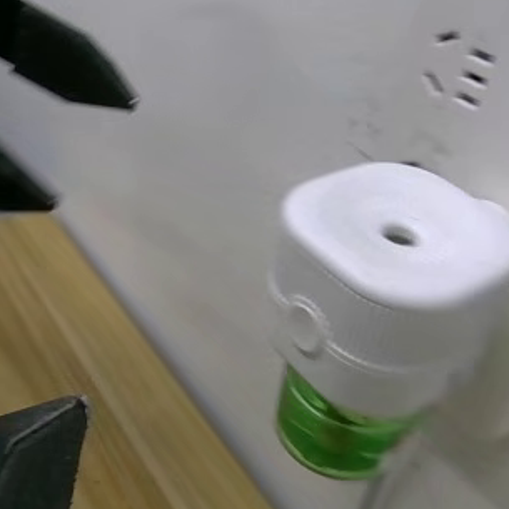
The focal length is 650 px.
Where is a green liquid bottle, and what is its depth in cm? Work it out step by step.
Location: (337, 424)
Opposite edges: (277, 408), (385, 453)
Apparent size = sqrt((385 - 277)^2 + (453 - 408)^2) = 117 px
Real size: about 3.3 cm
Distance = focal length * real size / apparent size = 650 * 3.3 / 117 = 18.3 cm
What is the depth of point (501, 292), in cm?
15.9
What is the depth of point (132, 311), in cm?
51.5
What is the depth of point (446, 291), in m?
0.15
